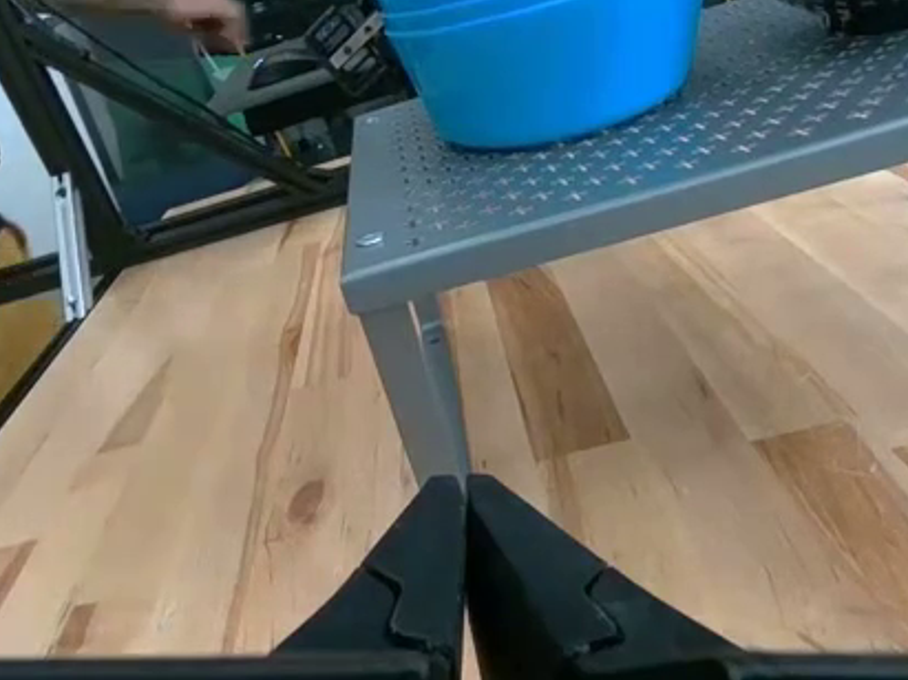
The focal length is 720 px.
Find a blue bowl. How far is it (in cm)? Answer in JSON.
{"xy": [535, 73], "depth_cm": 21.8}
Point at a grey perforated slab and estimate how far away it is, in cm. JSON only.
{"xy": [807, 107], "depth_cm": 21.8}
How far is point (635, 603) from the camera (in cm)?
6.6
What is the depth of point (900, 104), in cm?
19.9
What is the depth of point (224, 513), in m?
0.361
